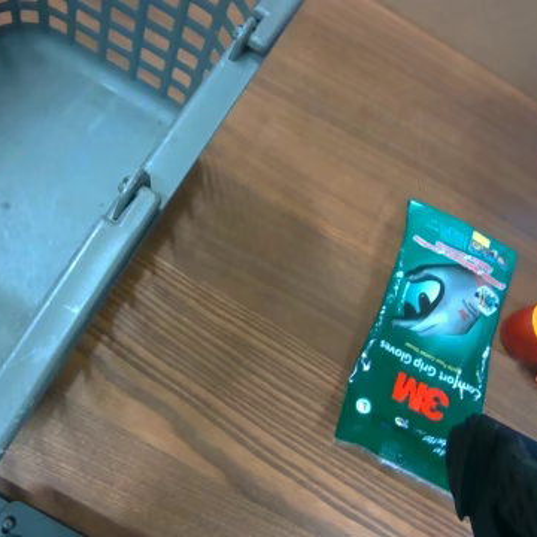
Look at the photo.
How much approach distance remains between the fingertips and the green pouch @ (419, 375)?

30.9 centimeters

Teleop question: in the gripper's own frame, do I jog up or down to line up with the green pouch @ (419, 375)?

down

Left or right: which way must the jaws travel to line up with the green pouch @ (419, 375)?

right

